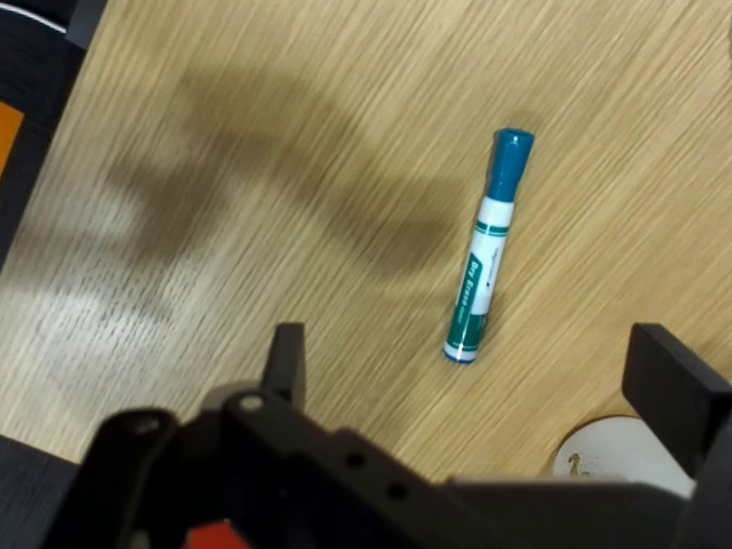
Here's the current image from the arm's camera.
the cup at x=616, y=451 depth estimate: 34.4 cm
camera proximity the point at x=520, y=515 vs the point at x=3, y=456: the point at x=520, y=515
the point at x=335, y=296 distance to camera: 33.2 cm
lens-to-point at x=197, y=291 distance: 32.5 cm
